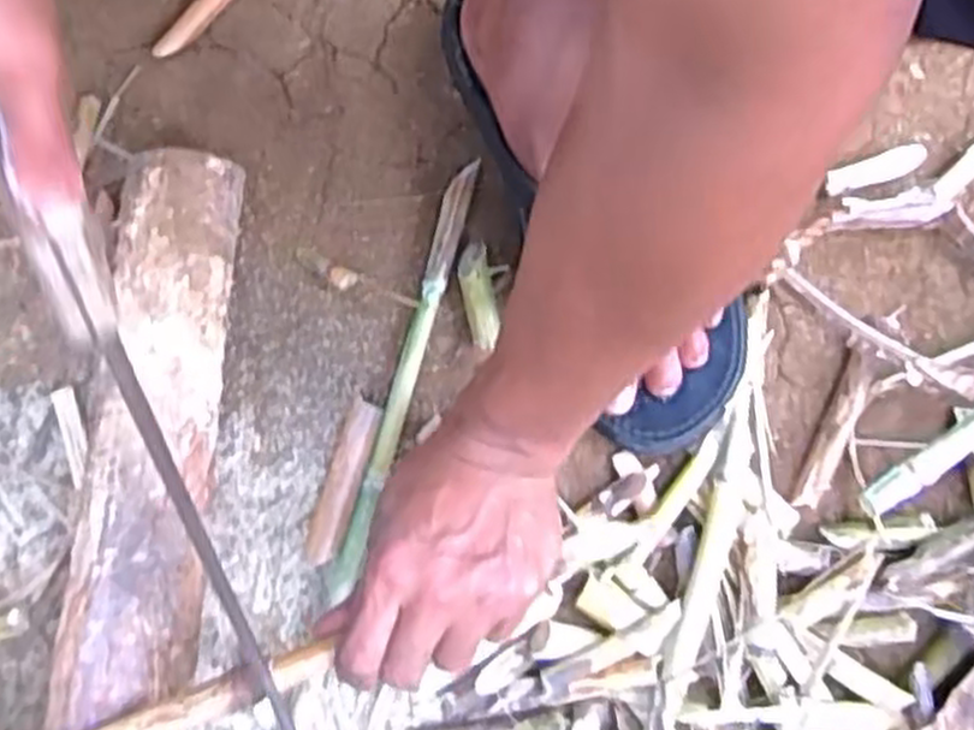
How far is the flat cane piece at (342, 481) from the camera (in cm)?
50.4
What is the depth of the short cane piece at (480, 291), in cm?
52.5
